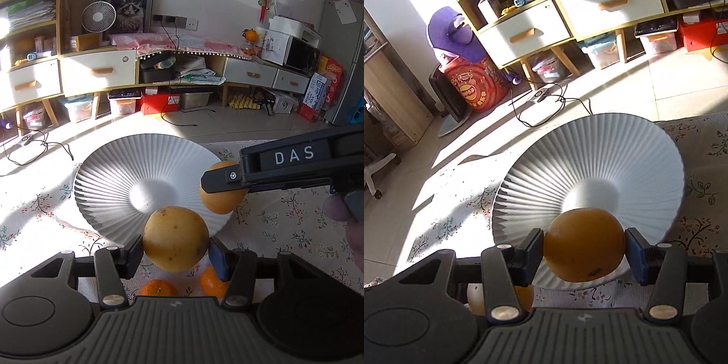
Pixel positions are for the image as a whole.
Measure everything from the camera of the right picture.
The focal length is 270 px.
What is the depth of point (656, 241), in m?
0.197
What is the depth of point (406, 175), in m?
1.345
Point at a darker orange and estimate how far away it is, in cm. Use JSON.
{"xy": [583, 245], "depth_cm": 12.9}
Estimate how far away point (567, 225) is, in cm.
13.6
